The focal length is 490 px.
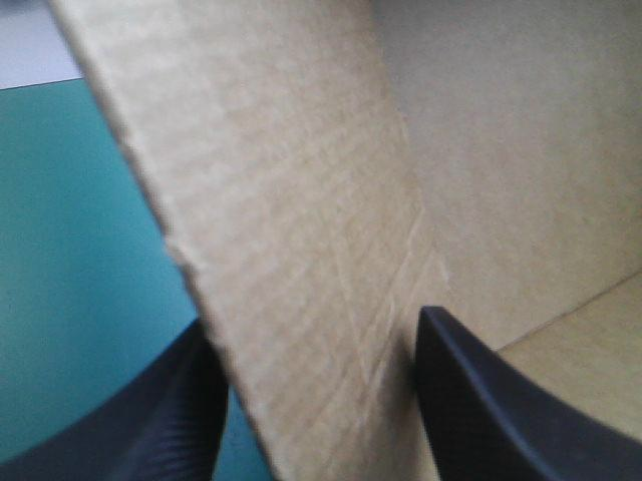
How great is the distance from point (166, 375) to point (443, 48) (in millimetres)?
147

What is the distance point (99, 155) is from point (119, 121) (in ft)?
1.573

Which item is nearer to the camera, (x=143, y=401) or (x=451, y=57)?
(x=143, y=401)

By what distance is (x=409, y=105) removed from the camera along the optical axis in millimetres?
180

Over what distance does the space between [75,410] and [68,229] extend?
158 millimetres

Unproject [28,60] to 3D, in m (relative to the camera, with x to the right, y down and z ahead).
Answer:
(-0.309, -0.167, 0.537)

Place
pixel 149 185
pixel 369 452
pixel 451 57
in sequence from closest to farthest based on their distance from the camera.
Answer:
1. pixel 149 185
2. pixel 369 452
3. pixel 451 57

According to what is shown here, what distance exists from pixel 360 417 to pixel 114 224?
0.414 meters

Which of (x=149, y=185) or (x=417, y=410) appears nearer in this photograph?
(x=149, y=185)

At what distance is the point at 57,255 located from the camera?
440 millimetres

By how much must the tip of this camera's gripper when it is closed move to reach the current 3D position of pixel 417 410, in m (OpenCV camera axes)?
(0.024, 0.017, 0.005)

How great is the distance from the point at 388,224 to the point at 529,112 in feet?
0.295

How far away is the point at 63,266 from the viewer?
1.429 ft

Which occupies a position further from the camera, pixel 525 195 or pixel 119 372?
pixel 119 372

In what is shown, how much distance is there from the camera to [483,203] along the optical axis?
7.54 inches

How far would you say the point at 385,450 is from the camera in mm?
103

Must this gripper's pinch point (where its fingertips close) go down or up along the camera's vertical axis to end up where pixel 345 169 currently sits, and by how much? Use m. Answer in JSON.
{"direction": "up", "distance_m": 0.042}

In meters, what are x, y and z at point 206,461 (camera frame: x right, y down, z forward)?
(-0.022, 0.048, 0.099)

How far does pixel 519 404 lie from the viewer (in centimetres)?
7.6

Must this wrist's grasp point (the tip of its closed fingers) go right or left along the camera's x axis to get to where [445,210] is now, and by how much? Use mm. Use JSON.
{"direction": "right", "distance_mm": 47}

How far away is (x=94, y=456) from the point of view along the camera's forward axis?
6.4 cm

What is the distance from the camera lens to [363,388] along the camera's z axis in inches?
3.87

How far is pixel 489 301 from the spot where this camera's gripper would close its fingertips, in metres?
0.102

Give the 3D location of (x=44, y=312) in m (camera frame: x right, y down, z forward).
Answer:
(-0.225, 0.080, 0.415)

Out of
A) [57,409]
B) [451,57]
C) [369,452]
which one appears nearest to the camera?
[369,452]

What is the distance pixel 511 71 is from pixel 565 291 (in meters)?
0.091

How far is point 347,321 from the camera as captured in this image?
0.321ft
